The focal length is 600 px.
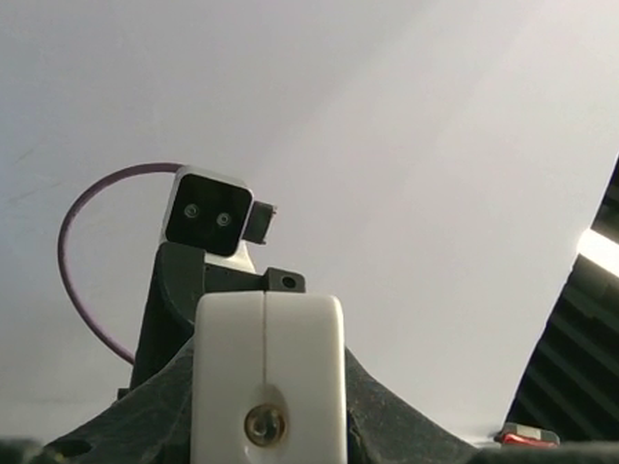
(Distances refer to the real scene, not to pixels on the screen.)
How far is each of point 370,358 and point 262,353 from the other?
832 millimetres

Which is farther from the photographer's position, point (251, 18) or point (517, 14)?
point (517, 14)

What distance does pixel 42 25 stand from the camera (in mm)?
617

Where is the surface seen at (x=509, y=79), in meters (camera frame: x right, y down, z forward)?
(0.245, -0.187, 0.754)

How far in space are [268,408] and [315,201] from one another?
0.684 meters

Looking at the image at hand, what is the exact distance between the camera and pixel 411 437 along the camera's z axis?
80 mm

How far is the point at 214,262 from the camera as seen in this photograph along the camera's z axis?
1.087 ft

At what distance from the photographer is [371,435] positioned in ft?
0.264

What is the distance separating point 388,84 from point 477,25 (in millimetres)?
124

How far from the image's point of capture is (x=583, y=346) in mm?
2691

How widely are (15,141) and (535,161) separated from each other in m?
0.646

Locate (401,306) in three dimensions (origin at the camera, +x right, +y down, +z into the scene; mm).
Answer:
(132, 108, 862)

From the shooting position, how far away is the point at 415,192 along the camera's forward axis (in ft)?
2.586

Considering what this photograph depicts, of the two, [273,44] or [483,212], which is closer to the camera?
[273,44]

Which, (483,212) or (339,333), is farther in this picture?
(483,212)

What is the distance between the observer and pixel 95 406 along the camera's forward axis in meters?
0.811

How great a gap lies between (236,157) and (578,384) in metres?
2.477

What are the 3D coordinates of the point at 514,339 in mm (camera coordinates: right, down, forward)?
(320, 169, 940)

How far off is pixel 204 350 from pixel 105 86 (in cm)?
63.3

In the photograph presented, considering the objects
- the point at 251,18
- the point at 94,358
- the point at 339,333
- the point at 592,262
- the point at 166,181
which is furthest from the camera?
the point at 592,262

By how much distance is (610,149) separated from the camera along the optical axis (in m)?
0.830

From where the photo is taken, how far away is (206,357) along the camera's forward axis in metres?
0.081

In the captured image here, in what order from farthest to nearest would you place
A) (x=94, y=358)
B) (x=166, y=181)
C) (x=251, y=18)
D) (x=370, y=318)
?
(x=370, y=318)
(x=94, y=358)
(x=166, y=181)
(x=251, y=18)
